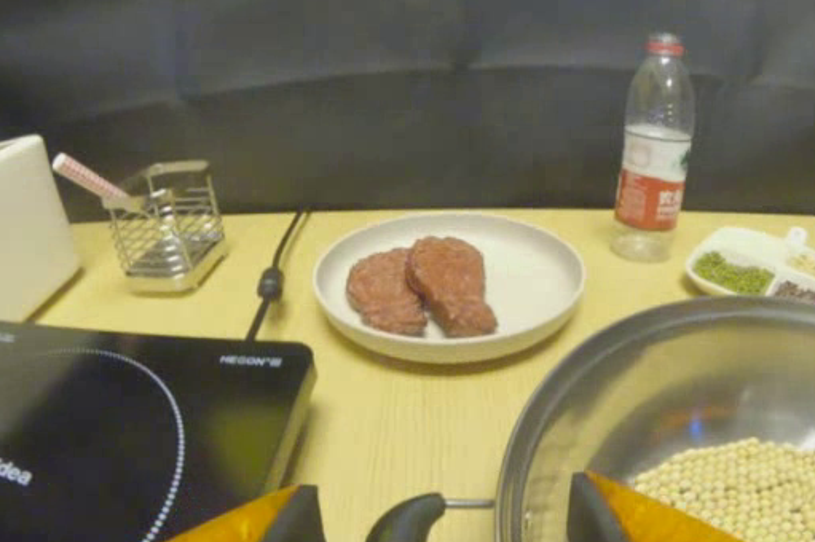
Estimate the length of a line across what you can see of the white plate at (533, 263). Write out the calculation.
Physical span ~ 21.6 cm
Edges: (314, 287), (582, 287)
Apparent span = 582 - 314 = 268 px
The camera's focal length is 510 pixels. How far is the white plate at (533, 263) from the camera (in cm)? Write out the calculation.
Depth = focal length * physical span / apparent span = 510 * 21.6 / 268 = 41.1 cm
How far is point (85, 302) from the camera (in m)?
0.43
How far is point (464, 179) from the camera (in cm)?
58.3
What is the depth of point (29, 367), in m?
0.25
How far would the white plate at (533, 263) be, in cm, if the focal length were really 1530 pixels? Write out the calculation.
Depth = focal length * physical span / apparent span = 1530 * 21.6 / 268 = 123.3 cm
